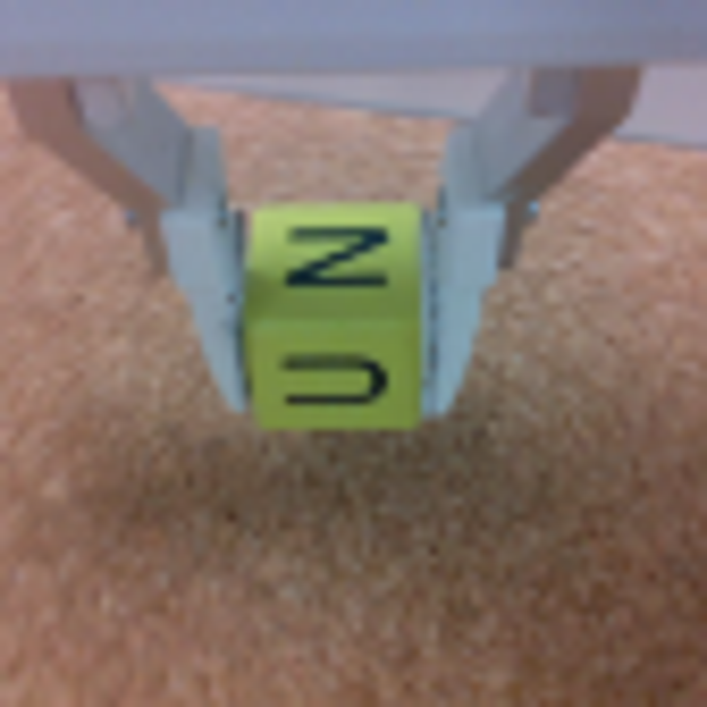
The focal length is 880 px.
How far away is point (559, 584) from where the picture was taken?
20.0 centimetres

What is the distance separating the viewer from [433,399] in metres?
0.188

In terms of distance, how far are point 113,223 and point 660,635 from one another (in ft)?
0.627

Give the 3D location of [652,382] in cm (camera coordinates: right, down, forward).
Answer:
(7.6, 0.7, 23.4)

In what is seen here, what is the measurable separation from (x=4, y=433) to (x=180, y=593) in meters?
0.066

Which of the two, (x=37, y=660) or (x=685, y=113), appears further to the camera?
(x=685, y=113)

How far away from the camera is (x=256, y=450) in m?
0.221

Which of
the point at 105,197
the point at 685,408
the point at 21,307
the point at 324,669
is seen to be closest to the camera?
the point at 324,669

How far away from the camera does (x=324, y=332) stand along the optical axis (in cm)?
17.2

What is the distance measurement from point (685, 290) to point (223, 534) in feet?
0.481

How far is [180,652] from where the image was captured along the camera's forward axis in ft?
0.625

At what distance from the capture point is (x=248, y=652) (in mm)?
190

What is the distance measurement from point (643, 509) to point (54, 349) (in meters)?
0.159

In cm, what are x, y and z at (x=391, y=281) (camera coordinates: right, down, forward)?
(0.6, -1.4, 17.4)

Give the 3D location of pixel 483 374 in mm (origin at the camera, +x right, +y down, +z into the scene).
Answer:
(33, 5, 236)

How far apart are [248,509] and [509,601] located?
0.210 feet

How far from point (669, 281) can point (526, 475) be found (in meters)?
0.080

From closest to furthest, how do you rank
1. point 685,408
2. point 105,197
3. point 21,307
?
point 685,408, point 21,307, point 105,197

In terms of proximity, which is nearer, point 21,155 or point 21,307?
point 21,307

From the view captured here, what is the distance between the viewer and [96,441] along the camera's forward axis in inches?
8.80

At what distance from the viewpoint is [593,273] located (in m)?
0.259

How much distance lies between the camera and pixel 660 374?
0.775ft

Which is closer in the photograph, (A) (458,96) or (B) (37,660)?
(B) (37,660)
